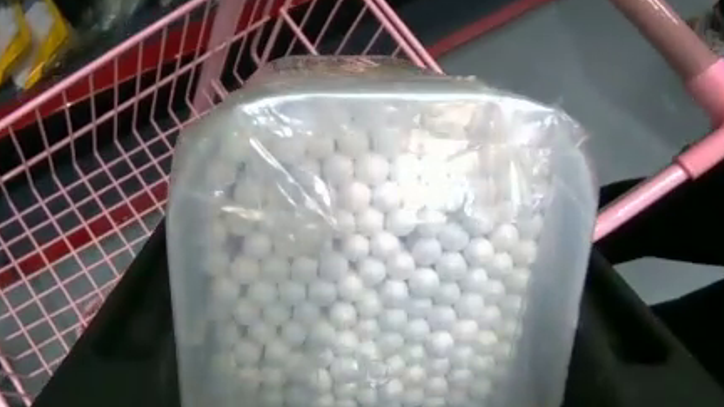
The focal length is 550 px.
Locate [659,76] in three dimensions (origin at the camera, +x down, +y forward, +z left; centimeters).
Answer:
(-36.3, 168.1, -84.3)

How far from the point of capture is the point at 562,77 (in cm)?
160.8

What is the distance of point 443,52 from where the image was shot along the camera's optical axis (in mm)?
1399

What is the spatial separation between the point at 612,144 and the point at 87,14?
53.84 inches

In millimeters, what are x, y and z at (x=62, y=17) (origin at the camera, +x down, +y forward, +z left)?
(-243, 699, 391)

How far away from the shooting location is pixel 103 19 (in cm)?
71.3

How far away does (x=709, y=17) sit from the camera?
67.46 inches

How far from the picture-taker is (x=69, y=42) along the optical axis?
0.690m

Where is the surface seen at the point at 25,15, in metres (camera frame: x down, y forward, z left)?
(-0.239, 0.677, 0.428)

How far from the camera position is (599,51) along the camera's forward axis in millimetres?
1660

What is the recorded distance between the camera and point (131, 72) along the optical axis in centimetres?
76.1

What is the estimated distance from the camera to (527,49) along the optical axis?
1.599m

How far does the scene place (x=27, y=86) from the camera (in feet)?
2.253
